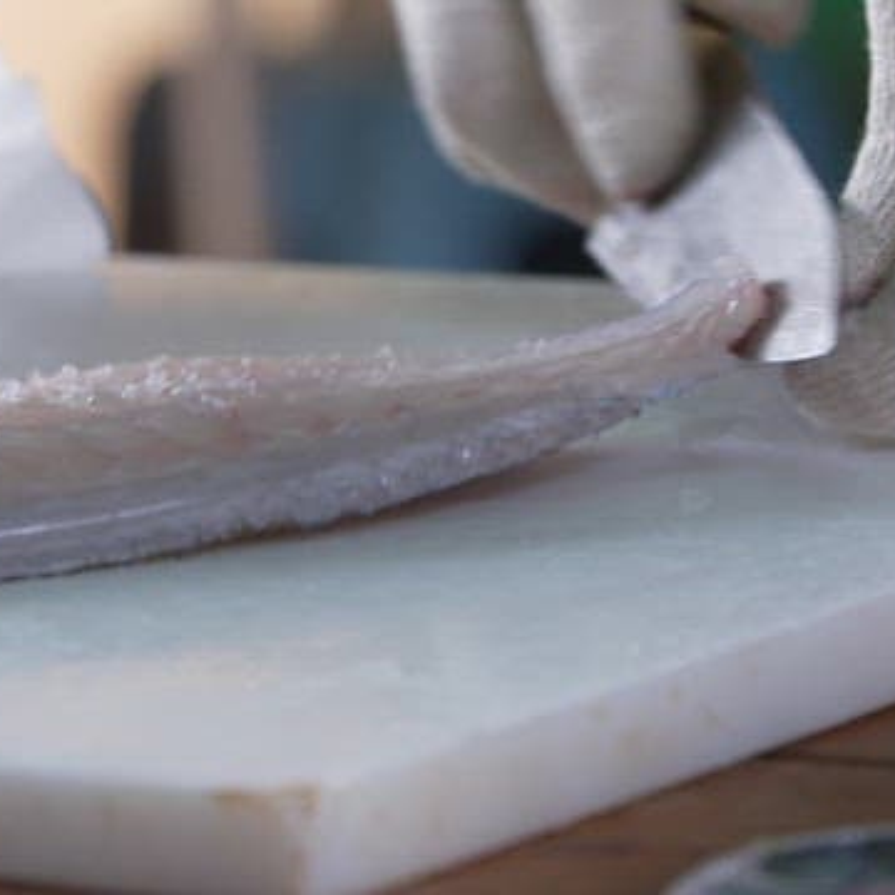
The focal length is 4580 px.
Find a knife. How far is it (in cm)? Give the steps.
Pixel: (737, 224)
Edges: (707, 65), (804, 359)
Span in the image = sqrt((804 - 707)^2 + (359 - 65)^2) = 310 px
Actual span ≈ 7.5 cm
Depth = focal length * actual span / span in the image = 4580 * 7.5 / 310 = 110.8 cm
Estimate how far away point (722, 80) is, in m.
1.150
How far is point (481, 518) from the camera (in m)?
1.011
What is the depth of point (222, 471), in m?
0.990
